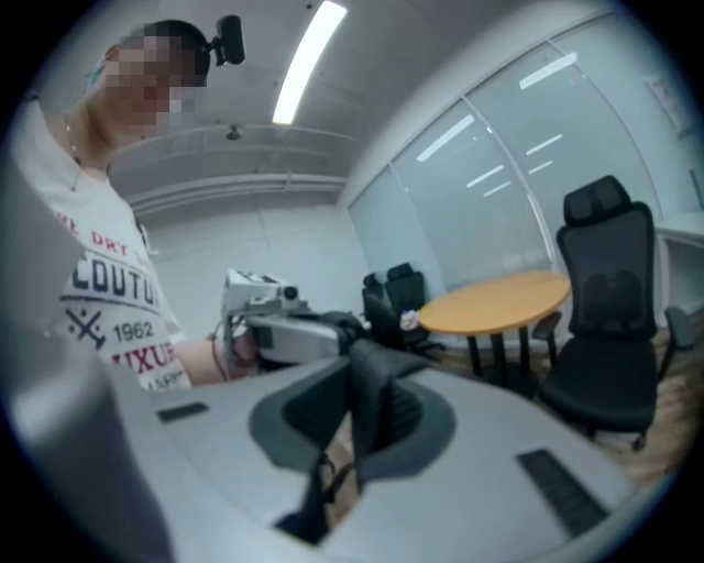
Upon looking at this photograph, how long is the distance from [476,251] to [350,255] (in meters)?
1.773

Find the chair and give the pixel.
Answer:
[604,329]

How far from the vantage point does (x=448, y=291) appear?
1610mm

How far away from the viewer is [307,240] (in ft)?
7.984

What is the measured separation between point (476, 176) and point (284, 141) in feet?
8.642

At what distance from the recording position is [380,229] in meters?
2.213

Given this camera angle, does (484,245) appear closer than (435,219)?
Yes

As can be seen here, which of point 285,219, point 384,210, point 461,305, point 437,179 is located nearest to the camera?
point 461,305

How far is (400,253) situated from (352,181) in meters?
1.400

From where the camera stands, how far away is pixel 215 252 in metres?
1.877

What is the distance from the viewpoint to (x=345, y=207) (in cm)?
269.0

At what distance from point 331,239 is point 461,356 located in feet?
7.746

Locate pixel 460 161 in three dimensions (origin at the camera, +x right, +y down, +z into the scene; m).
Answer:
(0.967, -1.058, 1.163)

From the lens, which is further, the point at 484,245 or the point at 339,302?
the point at 339,302

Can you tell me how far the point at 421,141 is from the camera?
1.374 meters

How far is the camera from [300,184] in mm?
2219

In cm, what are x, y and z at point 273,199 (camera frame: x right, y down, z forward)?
(-129.8, -127.1, 239.5)

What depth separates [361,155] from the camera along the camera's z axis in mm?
2096
